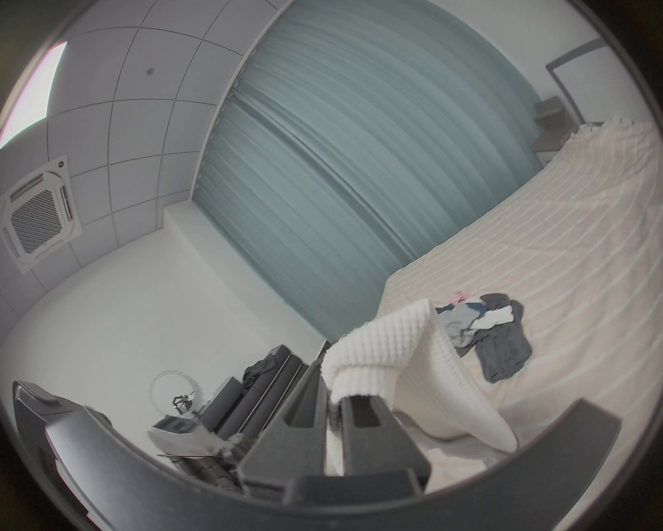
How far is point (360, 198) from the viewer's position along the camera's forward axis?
137.7 centimetres

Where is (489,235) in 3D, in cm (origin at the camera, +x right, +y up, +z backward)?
(83.9, 16.1, -73.9)

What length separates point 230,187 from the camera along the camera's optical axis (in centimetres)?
181.6

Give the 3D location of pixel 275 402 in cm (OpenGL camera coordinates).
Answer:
(-56.8, -139.6, -151.3)

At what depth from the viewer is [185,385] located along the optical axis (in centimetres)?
129.2

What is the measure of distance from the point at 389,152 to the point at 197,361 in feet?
8.900

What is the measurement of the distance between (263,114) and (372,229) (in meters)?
1.478

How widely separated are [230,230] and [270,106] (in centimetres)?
152.9

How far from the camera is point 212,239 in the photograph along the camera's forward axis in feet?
6.871

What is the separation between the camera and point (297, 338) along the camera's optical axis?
6.953 feet

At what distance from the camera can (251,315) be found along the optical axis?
6.410 feet

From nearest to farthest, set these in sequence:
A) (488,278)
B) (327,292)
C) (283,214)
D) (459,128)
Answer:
(488,278), (459,128), (283,214), (327,292)

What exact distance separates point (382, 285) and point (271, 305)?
53.65 inches

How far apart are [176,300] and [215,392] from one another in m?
1.169

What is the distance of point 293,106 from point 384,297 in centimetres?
172.0

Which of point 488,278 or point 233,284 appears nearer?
point 488,278

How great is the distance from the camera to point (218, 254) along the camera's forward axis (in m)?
2.044

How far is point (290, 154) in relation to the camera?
1404mm

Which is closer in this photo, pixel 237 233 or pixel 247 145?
pixel 247 145

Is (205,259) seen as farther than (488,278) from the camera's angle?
Yes

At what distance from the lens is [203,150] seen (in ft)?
5.458

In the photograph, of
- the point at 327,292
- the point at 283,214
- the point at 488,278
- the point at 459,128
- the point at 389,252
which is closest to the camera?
the point at 488,278

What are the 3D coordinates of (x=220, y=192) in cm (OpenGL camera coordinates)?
(-136.7, 92.4, -190.6)
